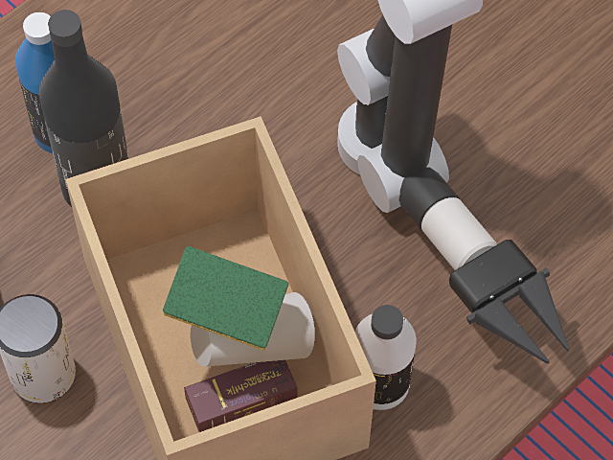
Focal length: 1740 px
The bottle @ (79, 104) is at a depth of 1.66 metres.
The can @ (35, 349) is at a depth of 1.64 metres.
The box @ (239, 393) is at a depth of 1.71 metres.
The sponge @ (225, 298) is at a depth of 1.63 metres.
The spot at (597, 440) is at a depth of 2.62 metres.
